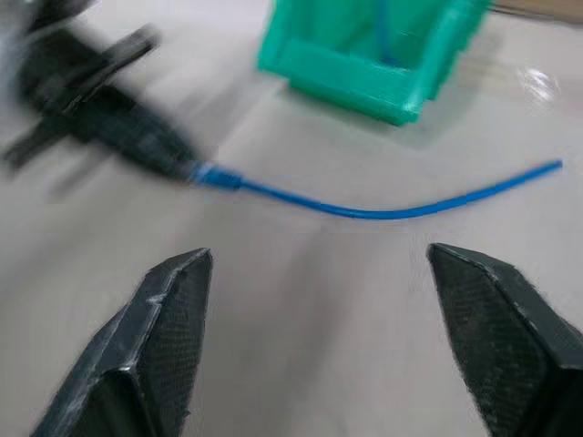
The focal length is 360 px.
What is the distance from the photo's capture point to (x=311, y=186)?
0.21 m

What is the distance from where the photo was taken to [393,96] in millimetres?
218

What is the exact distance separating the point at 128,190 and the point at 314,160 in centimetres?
11.4

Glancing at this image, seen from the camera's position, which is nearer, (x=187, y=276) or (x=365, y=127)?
(x=187, y=276)

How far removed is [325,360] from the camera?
147 mm

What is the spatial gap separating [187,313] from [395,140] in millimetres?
198

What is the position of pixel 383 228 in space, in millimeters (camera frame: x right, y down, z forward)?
(51, 5, 190)

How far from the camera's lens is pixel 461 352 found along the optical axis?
8.5cm

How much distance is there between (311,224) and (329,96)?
99 mm

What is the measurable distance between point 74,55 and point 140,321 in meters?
0.19

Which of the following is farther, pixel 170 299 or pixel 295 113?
pixel 295 113

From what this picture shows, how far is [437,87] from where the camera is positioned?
216 millimetres

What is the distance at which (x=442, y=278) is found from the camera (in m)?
0.10

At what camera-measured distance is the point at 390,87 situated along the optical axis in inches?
8.58

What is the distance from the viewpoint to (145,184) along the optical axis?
216mm

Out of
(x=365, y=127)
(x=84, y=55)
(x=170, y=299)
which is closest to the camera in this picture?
(x=170, y=299)

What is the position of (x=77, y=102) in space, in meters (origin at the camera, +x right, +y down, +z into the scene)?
(-0.113, -0.063, 0.193)

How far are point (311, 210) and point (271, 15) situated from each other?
0.442ft

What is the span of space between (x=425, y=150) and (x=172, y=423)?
213 millimetres

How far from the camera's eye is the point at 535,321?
63mm

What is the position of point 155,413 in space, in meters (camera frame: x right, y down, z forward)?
(-0.023, 0.035, 0.063)

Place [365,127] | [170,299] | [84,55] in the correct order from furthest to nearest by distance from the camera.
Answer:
1. [365,127]
2. [84,55]
3. [170,299]

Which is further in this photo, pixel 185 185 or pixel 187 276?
pixel 185 185
